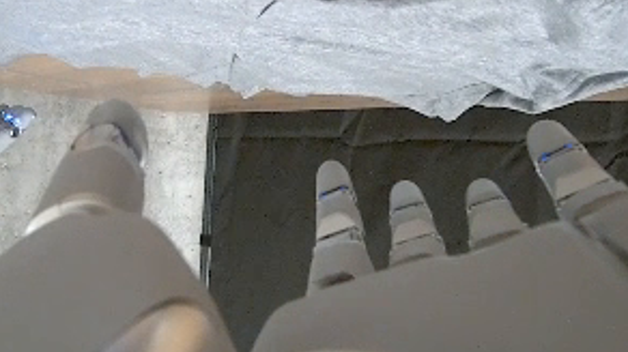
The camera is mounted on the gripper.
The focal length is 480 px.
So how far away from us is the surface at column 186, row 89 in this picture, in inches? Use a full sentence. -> Seen from the camera, the surface at column 186, row 89 lies at a depth of 27.6 inches.
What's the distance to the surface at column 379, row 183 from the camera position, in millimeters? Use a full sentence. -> The distance between the lens and the surface at column 379, row 183 is 784 millimeters.
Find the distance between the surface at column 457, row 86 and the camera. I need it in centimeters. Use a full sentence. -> Seen from the camera, the surface at column 457, row 86 lies at a depth of 43.8 centimeters.
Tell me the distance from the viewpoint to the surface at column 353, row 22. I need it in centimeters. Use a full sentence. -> The z-distance from the camera to the surface at column 353, row 22 is 29.9 centimeters.
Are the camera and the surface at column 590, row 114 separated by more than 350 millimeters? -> Yes.
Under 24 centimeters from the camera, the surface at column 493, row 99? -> No.
